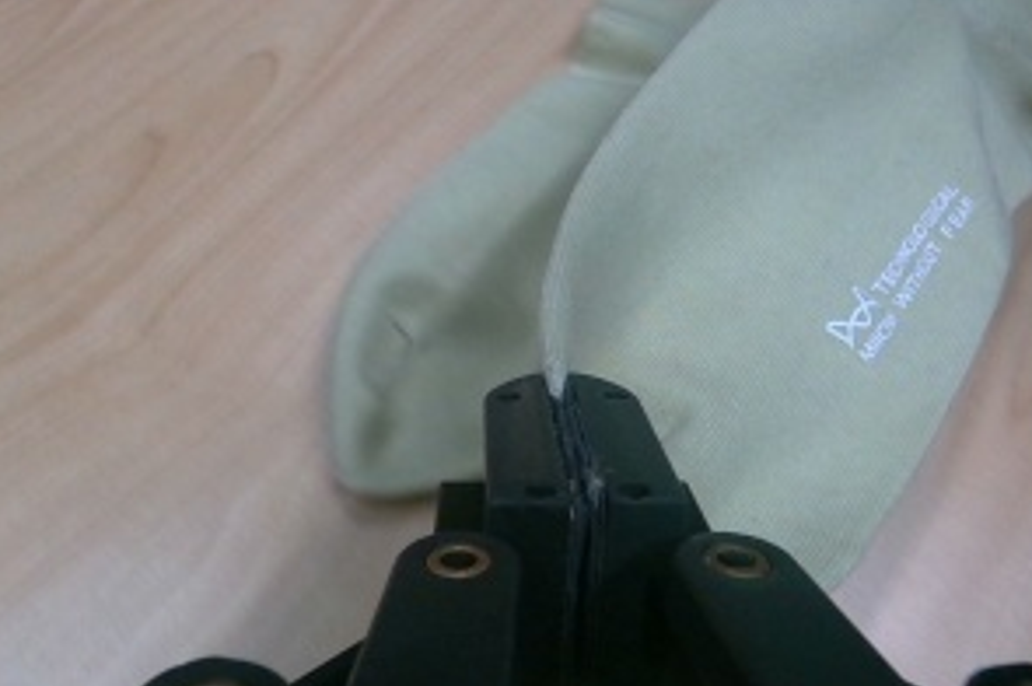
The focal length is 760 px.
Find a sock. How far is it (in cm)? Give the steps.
Position in the image: (778, 264)
Edges: (644, 91), (990, 309)
Span in pixels = √((990 - 644)² + (309 - 91)²) = 409 px
Physical span ≈ 7.1 cm
Distance from the camera = focal length × physical span / span in pixels = 760 × 7.1 / 409 = 13.2 cm
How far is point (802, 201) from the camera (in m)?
0.133
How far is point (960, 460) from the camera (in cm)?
17.9
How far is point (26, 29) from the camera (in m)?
0.223
